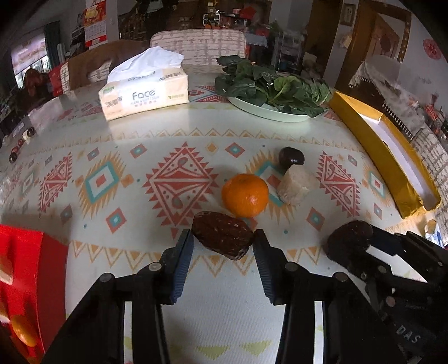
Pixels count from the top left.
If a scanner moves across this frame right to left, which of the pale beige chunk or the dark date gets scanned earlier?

The pale beige chunk.

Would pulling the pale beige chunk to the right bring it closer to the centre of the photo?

No.

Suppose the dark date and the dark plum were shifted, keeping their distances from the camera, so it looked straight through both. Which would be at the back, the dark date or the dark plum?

The dark plum.

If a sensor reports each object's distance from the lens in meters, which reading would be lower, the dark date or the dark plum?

The dark date.

